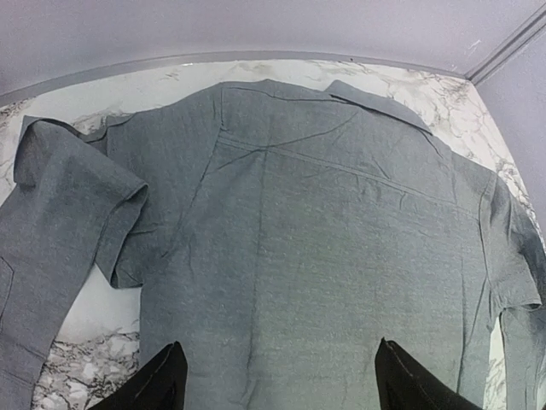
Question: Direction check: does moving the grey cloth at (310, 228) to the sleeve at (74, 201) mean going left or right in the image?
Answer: left

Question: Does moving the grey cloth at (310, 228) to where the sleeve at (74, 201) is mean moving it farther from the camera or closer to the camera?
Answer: closer

